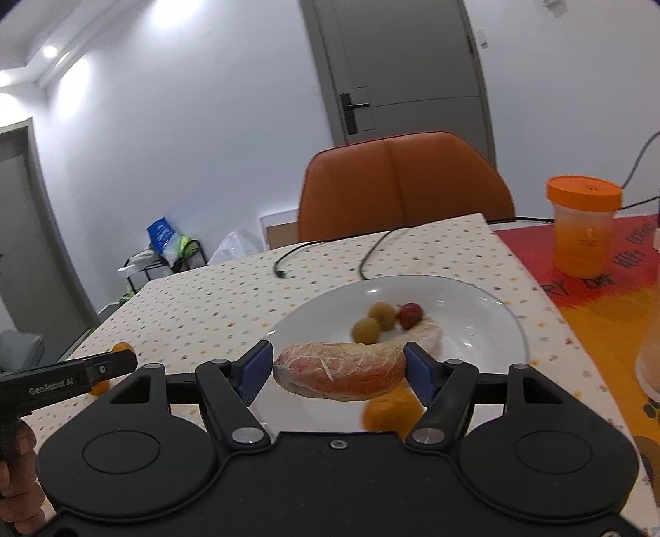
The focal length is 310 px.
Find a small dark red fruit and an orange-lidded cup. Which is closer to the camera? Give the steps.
Small dark red fruit: pixel (411, 312), depth ≈ 27.1 cm
Orange-lidded cup: pixel (585, 204), depth ≈ 24.2 cm
Comparison: 24.2 < 27.1
Answer: orange-lidded cup
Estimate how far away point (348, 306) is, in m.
0.299
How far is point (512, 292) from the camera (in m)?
0.294
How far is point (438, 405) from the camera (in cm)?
6.9
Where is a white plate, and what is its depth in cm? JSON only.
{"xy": [484, 334], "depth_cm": 22.6}
